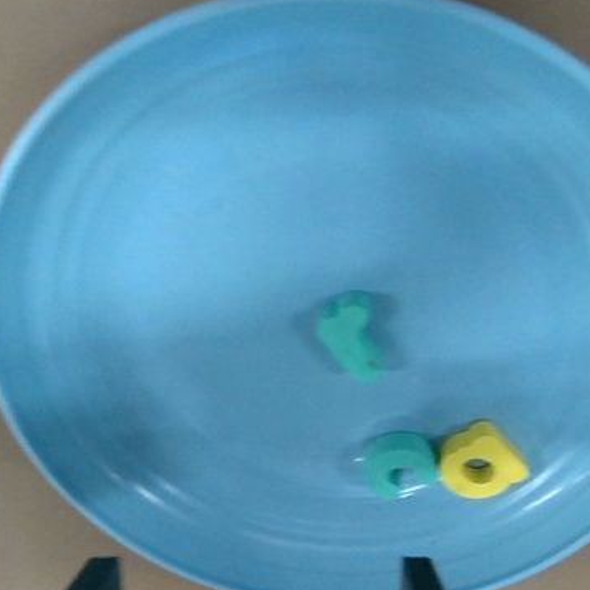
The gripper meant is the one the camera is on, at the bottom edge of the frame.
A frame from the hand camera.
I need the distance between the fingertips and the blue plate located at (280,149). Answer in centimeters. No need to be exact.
11 cm.
